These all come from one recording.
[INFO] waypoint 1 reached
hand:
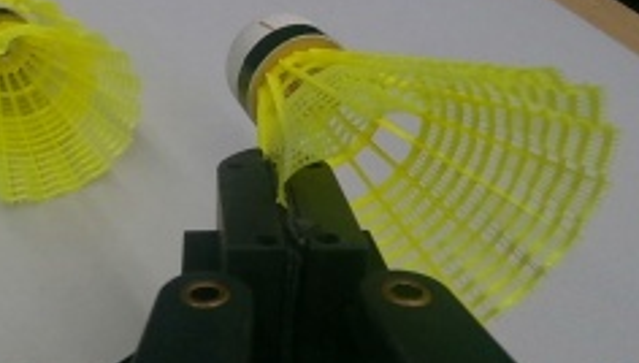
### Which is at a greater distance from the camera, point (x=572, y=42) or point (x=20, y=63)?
Point (x=572, y=42)

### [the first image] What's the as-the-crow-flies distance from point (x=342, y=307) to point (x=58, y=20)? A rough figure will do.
Roughly 16 cm

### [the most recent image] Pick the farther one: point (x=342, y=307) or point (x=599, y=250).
Point (x=599, y=250)

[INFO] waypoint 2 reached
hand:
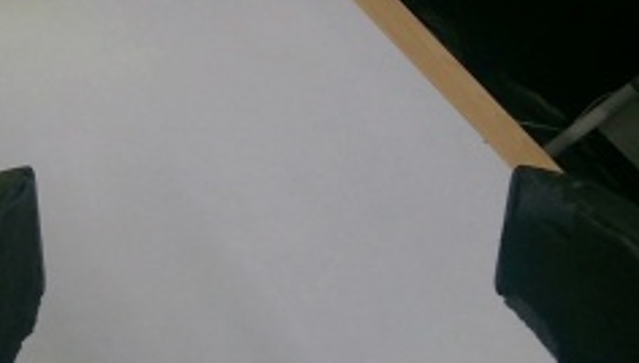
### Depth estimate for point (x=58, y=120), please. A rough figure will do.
Roughly 23 cm

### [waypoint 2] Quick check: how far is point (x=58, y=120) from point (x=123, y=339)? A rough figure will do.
Roughly 10 cm

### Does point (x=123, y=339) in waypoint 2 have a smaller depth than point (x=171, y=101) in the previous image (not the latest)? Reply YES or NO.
YES

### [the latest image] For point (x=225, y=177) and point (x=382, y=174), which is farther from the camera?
Point (x=382, y=174)

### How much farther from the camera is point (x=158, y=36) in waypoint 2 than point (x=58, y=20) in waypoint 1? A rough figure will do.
11 cm

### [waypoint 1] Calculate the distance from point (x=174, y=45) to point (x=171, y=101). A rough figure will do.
Roughly 4 cm

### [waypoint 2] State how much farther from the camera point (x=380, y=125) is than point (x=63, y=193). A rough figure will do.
Roughly 14 cm

